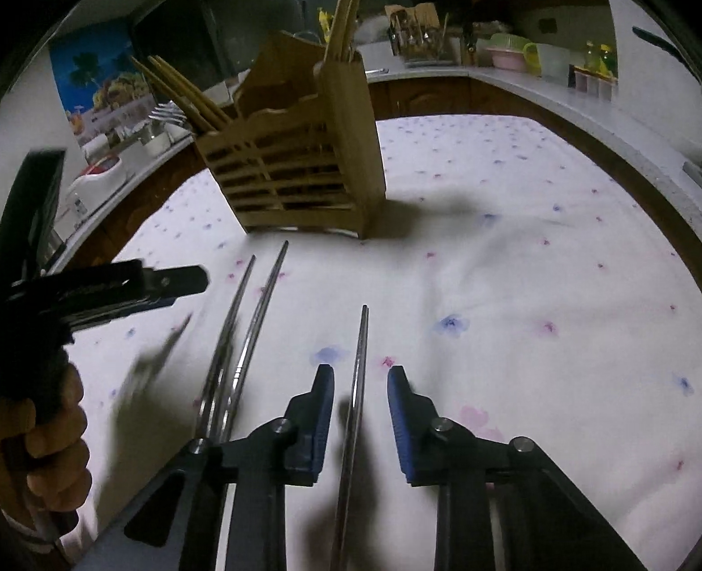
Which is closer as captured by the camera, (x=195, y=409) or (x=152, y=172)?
(x=195, y=409)

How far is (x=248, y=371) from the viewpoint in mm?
156

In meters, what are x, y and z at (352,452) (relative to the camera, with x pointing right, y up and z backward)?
(0.000, -0.077, -0.111)

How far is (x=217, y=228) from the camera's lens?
0.993 ft

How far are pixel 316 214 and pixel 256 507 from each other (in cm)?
20.5

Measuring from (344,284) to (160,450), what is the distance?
17.4 cm

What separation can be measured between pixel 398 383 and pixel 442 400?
1.29 inches

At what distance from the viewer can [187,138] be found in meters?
1.224

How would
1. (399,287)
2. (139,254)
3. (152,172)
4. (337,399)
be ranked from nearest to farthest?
(337,399) < (399,287) < (139,254) < (152,172)

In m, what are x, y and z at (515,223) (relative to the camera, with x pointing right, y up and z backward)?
(0.128, 0.050, -0.186)

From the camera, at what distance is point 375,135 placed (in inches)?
7.87

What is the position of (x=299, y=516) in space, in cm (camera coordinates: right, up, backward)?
(-2.5, -10.5, -9.3)

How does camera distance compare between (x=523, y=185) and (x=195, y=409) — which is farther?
(x=523, y=185)

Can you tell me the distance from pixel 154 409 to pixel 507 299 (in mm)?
250

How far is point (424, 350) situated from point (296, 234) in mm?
158

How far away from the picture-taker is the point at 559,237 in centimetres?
16.5

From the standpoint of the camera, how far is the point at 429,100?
3.132 ft

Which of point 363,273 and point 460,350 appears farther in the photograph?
point 363,273

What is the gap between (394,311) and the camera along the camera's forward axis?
16.1 cm

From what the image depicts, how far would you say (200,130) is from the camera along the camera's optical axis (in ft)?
0.629

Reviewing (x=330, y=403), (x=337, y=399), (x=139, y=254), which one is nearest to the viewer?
(x=330, y=403)

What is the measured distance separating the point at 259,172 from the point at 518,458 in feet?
0.783

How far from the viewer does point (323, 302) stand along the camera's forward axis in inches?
7.08
